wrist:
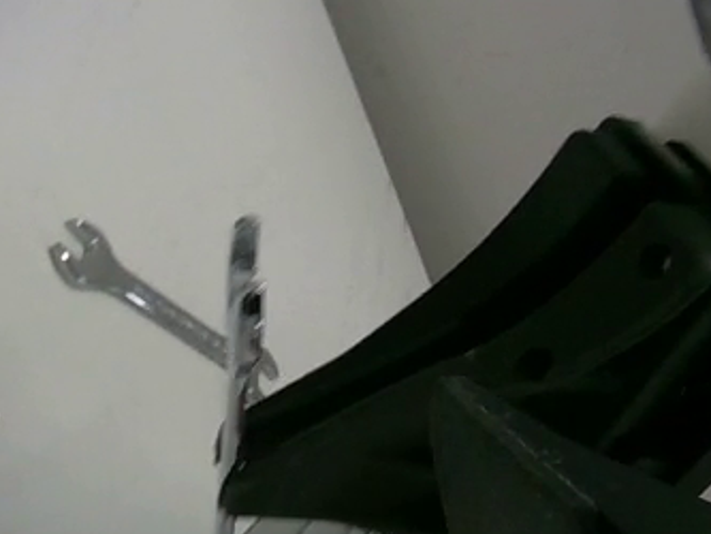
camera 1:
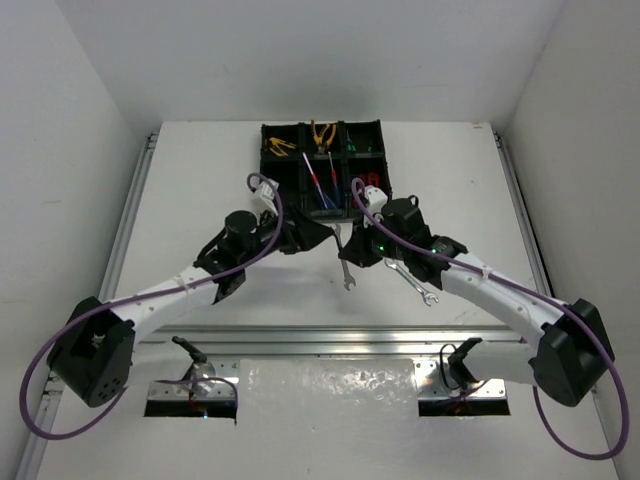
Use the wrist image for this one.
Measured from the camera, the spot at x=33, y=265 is 0.37 m away.
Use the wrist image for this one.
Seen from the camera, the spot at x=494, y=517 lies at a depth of 0.12 m.
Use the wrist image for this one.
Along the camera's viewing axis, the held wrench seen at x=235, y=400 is 0.19 m out.
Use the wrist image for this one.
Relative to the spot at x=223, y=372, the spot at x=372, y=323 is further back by 0.17 m.
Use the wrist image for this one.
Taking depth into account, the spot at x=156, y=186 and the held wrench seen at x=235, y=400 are 0.29 m apart.
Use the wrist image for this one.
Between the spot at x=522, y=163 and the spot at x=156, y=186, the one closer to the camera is the spot at x=156, y=186.
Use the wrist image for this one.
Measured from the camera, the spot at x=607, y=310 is 0.18 m away.
